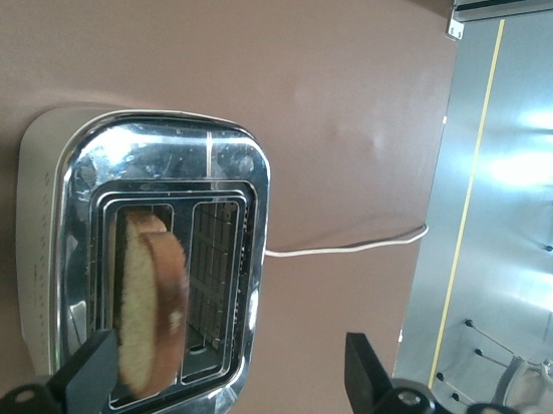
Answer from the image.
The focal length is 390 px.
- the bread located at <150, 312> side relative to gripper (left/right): left
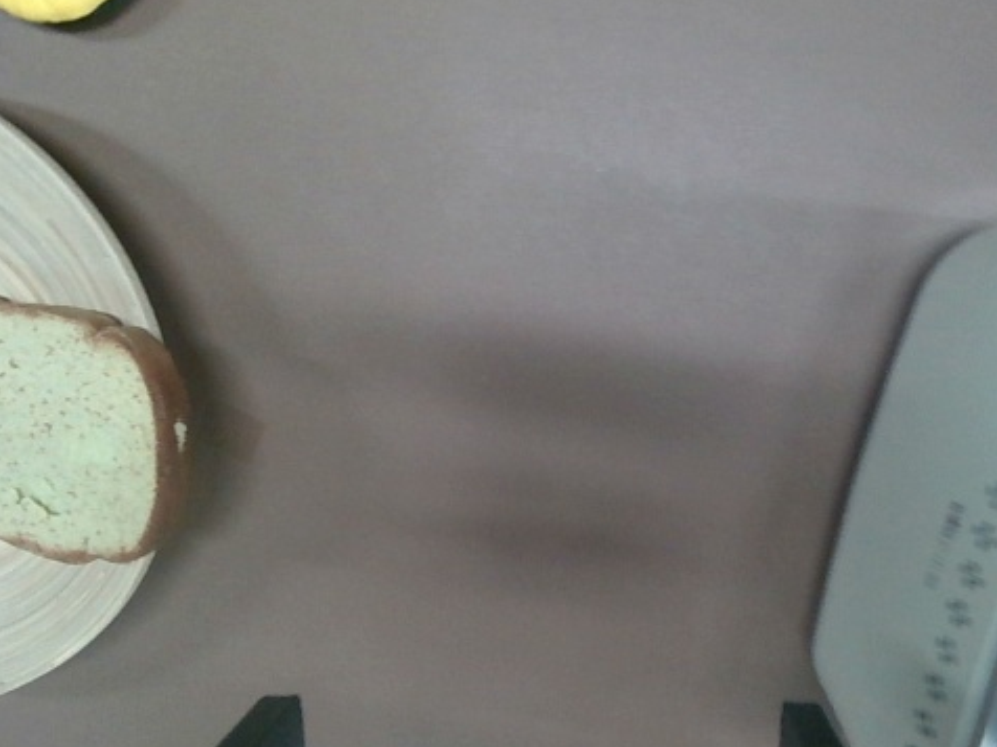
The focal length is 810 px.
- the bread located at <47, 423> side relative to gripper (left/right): left
